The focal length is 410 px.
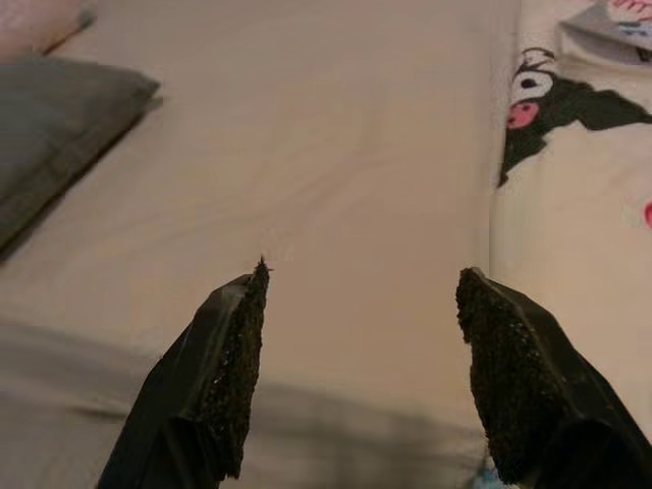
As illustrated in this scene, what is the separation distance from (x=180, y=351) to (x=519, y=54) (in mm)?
645

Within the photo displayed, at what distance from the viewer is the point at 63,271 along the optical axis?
19.76 inches

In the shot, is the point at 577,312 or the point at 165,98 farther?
the point at 165,98

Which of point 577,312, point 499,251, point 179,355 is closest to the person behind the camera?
point 179,355

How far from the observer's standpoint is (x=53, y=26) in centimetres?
87.7

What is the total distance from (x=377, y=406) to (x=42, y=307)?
403 mm

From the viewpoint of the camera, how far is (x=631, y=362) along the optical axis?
29.9 centimetres

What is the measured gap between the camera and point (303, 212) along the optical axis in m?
0.499

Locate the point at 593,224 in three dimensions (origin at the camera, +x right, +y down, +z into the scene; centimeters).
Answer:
(24.4, -1.2, 37.6)

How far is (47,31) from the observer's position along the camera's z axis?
87.0 cm

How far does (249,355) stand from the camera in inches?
3.53

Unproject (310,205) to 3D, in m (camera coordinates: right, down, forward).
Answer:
(-0.021, -0.040, 0.503)

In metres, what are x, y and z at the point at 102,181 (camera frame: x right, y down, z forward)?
(-0.321, -0.080, 0.584)

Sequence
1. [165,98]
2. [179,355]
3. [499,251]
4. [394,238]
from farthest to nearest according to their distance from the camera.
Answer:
[165,98], [394,238], [499,251], [179,355]

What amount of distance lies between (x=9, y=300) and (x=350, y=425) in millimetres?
434

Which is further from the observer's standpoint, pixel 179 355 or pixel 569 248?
pixel 569 248

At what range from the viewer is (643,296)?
325 mm

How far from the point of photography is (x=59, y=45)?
89.1 centimetres

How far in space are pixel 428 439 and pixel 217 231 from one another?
0.323m

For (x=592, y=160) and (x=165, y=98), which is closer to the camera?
(x=592, y=160)

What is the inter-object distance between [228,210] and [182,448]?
0.469 m

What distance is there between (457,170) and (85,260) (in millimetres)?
468

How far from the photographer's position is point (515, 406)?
77mm
